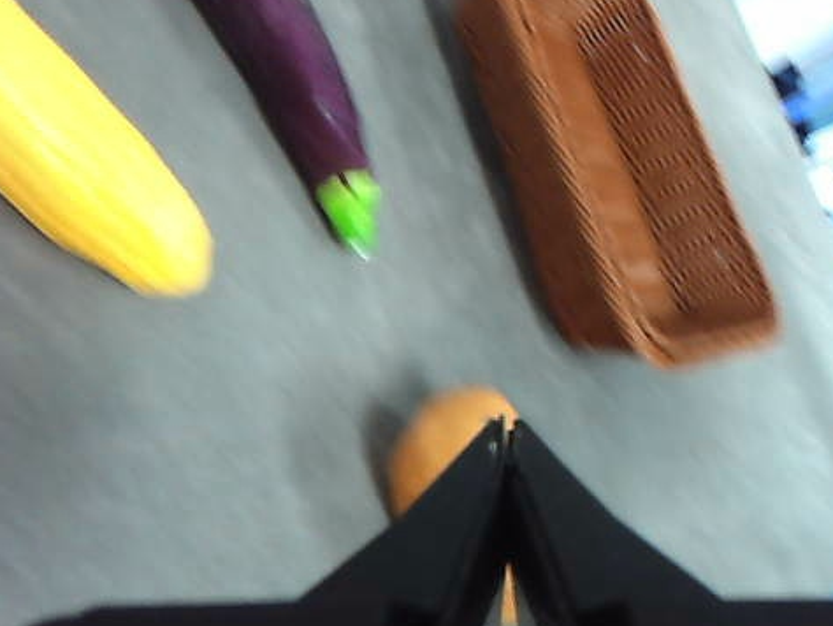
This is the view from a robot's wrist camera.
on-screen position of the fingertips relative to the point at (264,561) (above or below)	above
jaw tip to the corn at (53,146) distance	18.3 cm
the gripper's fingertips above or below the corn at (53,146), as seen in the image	below
